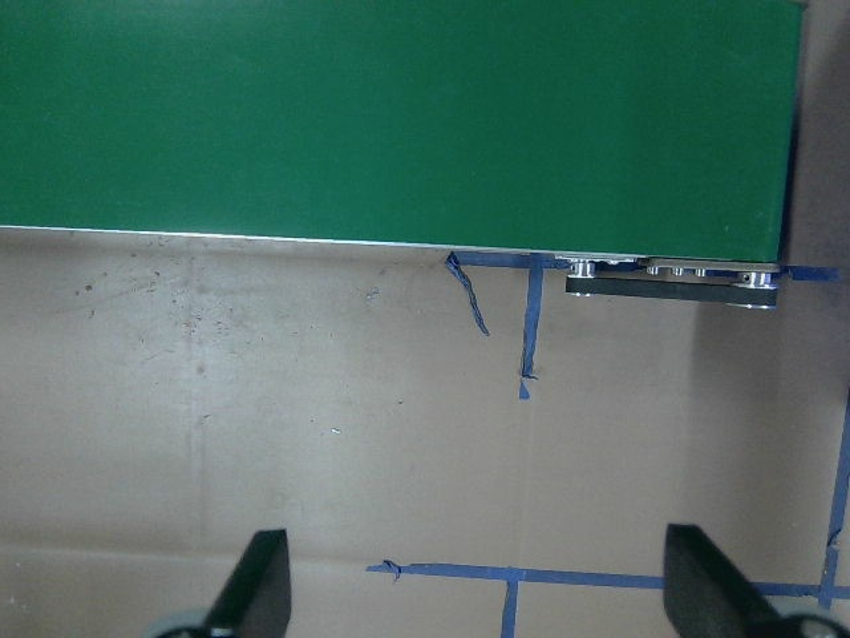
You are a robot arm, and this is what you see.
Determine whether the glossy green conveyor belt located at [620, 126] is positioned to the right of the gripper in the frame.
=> yes
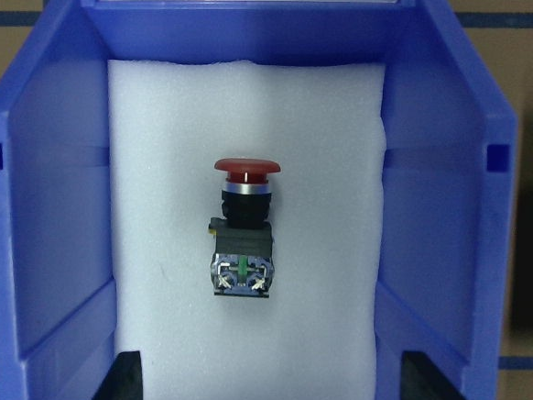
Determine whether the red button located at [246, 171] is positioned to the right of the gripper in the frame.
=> no
